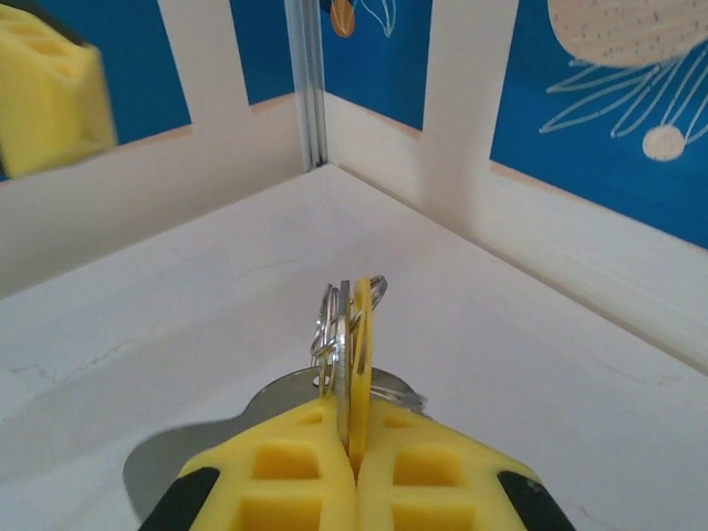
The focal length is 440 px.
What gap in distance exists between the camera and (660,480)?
0.389 meters

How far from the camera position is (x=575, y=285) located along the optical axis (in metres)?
0.567

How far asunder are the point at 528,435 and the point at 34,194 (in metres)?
0.708

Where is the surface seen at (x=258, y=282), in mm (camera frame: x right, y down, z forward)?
(-130, 24, 605)

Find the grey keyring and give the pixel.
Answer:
(277, 391)

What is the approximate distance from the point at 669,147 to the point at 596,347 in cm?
22.7

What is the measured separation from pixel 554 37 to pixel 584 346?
1.134 ft

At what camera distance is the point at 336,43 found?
2.390 feet

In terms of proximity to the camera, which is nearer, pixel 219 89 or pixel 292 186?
pixel 219 89

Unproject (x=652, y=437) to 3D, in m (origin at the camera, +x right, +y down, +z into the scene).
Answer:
(0.292, 0.167, 0.419)

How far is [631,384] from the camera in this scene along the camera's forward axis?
18.24 inches

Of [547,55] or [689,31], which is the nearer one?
[689,31]

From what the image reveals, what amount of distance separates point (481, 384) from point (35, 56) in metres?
0.459

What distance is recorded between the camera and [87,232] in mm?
689

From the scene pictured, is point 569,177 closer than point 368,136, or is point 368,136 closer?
point 569,177

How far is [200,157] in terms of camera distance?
75.5cm

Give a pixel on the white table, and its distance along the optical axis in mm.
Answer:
[167, 310], 568 mm

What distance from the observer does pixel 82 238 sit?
2.257 feet

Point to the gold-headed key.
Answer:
[361, 314]

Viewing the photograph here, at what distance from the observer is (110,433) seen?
1.437 feet
